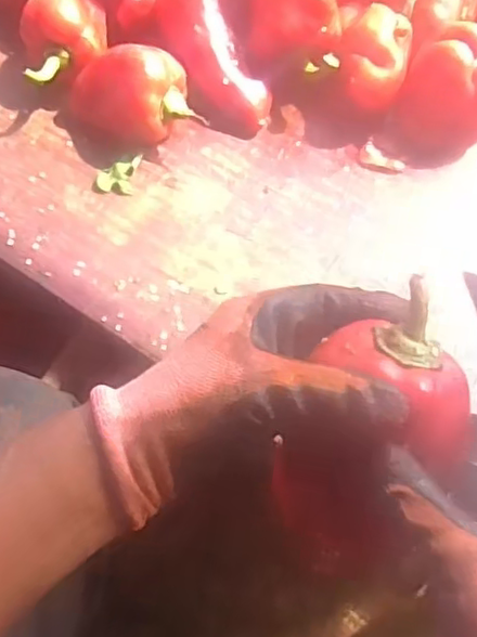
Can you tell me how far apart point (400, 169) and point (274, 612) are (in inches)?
19.09

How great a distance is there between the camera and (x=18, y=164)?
0.579 m

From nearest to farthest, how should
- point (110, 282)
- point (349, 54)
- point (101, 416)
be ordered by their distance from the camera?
point (101, 416), point (110, 282), point (349, 54)

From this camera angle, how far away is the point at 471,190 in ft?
2.043

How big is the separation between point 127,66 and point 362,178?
22.3cm

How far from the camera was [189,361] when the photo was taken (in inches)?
12.44

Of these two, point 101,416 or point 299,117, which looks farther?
point 299,117

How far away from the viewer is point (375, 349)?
1.072 feet

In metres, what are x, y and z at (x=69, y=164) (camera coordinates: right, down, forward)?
(-0.145, -0.133, 0.583)

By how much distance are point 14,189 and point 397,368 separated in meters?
0.383

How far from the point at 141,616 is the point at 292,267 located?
43.7 centimetres

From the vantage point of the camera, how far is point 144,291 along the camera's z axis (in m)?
0.534

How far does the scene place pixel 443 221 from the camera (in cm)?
60.3

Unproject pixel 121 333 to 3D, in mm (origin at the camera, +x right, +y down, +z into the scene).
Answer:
(-88, 11, 516)

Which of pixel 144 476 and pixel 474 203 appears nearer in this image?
pixel 144 476

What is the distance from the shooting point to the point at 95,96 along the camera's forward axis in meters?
0.574

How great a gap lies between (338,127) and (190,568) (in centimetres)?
49.4

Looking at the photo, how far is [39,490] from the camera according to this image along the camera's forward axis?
0.298 meters

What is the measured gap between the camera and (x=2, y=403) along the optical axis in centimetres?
36.1

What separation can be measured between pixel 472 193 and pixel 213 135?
23.7 centimetres

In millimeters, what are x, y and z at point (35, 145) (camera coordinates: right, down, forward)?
(-177, -151, 590)

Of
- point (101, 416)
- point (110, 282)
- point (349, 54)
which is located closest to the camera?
point (101, 416)

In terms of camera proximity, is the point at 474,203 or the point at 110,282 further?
the point at 474,203
